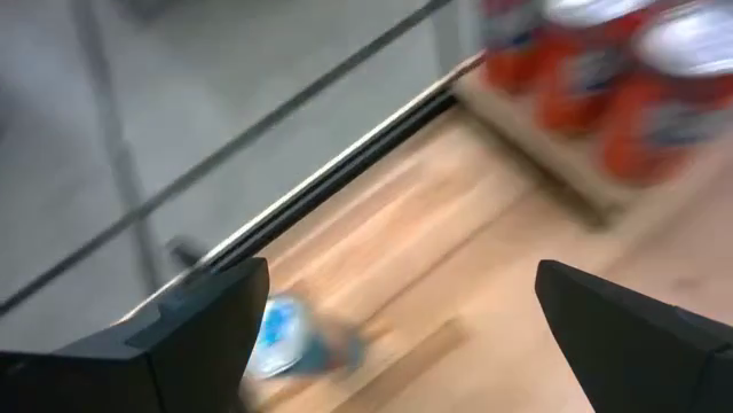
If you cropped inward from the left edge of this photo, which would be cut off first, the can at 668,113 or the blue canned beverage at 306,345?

The blue canned beverage

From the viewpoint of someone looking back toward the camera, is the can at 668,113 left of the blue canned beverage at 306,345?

Yes

